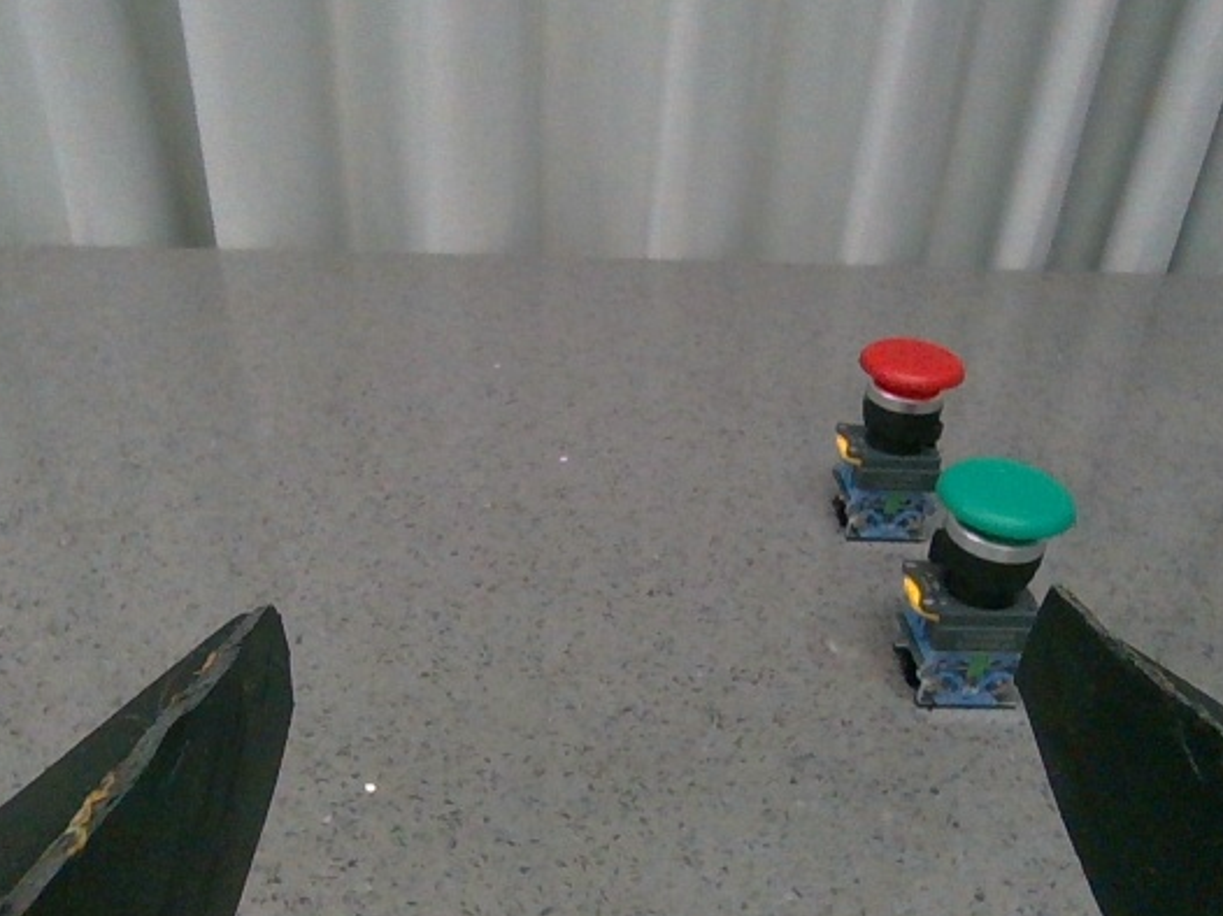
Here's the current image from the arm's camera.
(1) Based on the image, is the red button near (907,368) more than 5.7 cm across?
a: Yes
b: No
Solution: b: No
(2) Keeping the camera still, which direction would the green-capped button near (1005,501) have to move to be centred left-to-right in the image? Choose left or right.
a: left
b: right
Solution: a: left
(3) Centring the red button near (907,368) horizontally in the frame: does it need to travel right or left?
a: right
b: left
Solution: b: left
